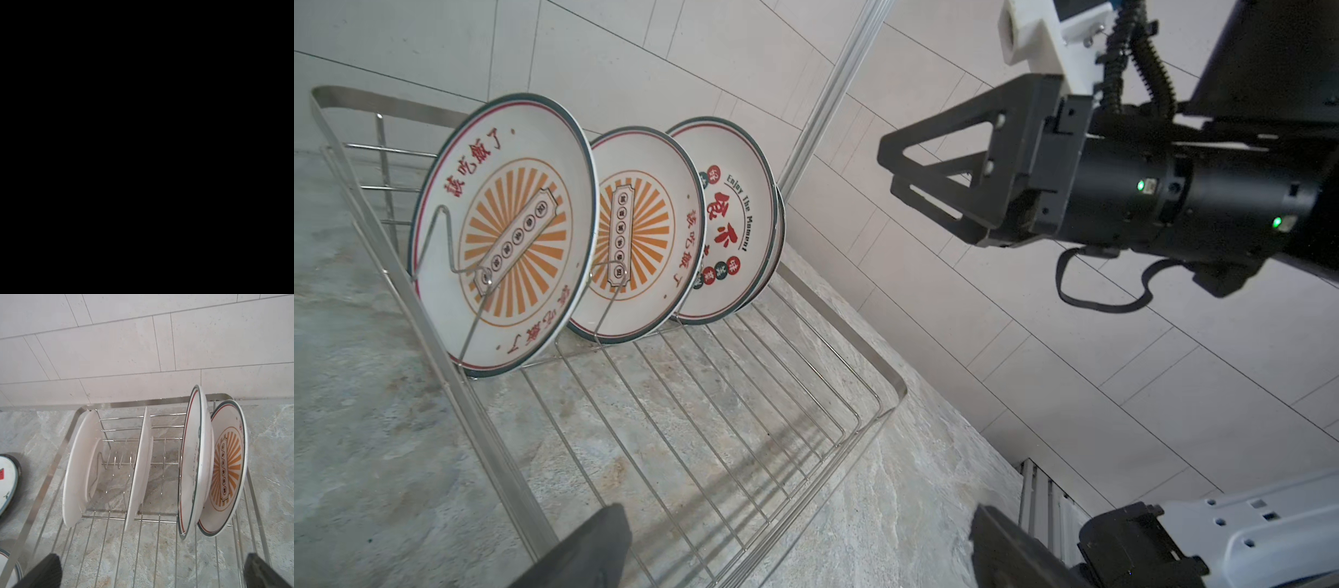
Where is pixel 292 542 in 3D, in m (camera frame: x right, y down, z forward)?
(0.222, 0.145, 0.303)

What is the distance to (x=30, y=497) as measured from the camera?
45.7 centimetres

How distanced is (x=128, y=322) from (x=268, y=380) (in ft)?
1.13

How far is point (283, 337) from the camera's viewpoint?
410 mm

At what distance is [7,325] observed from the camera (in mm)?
504

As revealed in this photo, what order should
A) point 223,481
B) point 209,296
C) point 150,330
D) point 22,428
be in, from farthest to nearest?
point 22,428
point 150,330
point 209,296
point 223,481

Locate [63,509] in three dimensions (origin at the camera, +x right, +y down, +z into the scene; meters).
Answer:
(-0.110, 0.085, 0.266)

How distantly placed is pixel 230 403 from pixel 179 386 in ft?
0.91

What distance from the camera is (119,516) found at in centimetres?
38.5

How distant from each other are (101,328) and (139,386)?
0.534 ft

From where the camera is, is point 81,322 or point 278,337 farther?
point 81,322

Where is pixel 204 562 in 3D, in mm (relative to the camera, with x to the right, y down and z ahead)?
(90, 178, 309)

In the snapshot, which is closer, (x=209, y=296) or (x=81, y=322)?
(x=209, y=296)

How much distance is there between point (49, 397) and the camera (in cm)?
66.1

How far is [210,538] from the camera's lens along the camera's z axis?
328 millimetres

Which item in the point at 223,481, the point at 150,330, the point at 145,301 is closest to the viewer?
the point at 223,481

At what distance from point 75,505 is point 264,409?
44.1 cm

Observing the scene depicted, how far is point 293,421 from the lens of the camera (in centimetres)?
43.3

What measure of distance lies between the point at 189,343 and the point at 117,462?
0.967 ft

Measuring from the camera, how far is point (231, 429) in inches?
11.29

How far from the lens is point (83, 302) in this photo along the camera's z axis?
435 millimetres

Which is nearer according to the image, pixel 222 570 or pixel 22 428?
pixel 222 570

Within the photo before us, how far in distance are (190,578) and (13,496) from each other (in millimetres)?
389
